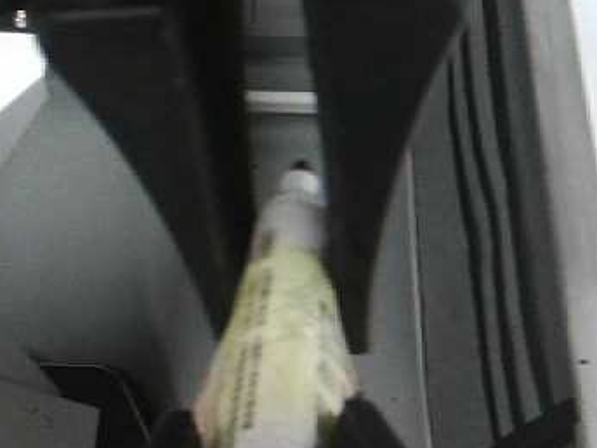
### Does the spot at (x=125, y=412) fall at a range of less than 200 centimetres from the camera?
Yes.

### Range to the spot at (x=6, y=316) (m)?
1.163 metres.

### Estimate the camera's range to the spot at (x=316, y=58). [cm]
11.7 centimetres.

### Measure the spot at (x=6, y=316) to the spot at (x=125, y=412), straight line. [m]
0.295 metres.

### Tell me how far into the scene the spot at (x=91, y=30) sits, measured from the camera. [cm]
11.1 centimetres.

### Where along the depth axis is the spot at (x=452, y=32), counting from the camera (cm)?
11.1 centimetres.

